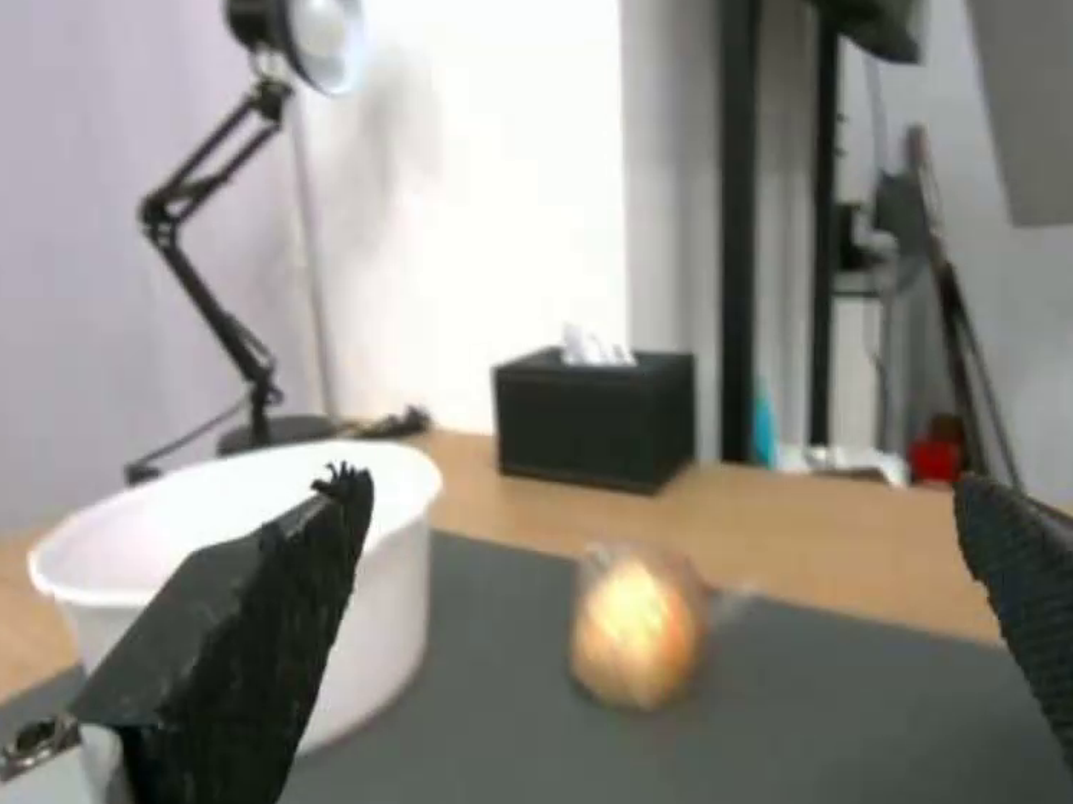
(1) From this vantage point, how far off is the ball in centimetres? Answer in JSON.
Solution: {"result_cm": 41.5}
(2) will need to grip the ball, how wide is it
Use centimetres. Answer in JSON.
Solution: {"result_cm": 8.2}
